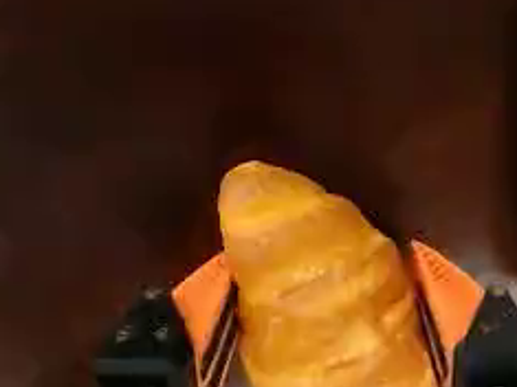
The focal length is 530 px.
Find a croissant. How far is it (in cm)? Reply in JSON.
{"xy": [335, 355], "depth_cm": 15.8}
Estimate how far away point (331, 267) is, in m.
0.159
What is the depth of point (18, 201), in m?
0.179
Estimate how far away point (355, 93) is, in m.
0.187
